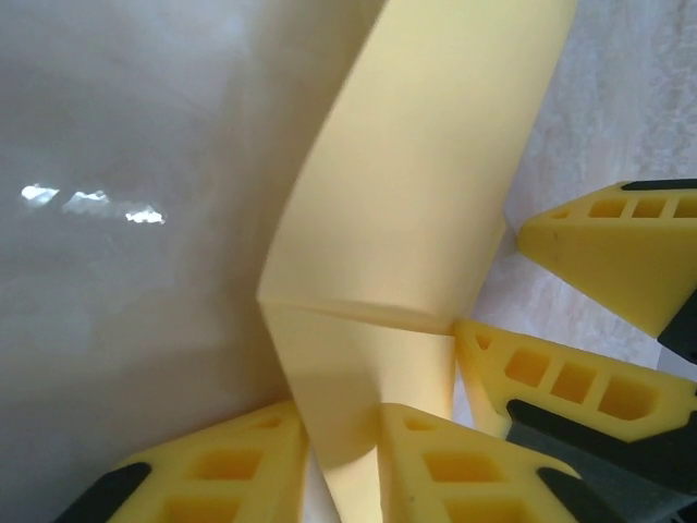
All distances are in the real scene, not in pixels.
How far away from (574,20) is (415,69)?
110mm

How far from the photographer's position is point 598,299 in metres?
0.152

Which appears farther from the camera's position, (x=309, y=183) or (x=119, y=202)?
(x=309, y=183)

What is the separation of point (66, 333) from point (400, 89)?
77 mm

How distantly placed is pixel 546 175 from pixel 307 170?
0.127 meters

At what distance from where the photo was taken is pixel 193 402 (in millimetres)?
77

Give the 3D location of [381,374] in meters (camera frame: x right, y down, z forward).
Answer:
(0.009, 0.026, 0.101)

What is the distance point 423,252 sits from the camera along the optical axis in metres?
0.110

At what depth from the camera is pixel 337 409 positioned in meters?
0.090

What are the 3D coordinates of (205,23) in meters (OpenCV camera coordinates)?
(-0.021, -0.037, 0.065)

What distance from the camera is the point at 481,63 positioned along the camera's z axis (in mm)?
112

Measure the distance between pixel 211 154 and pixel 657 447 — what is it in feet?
0.293

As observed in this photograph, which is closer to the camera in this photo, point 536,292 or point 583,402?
point 583,402

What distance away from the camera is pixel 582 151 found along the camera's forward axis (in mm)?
196

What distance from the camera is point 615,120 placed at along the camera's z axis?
0.223m

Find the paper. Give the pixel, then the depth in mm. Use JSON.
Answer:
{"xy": [414, 196], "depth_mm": 103}

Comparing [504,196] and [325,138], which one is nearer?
[325,138]

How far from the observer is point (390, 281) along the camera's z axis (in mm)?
103
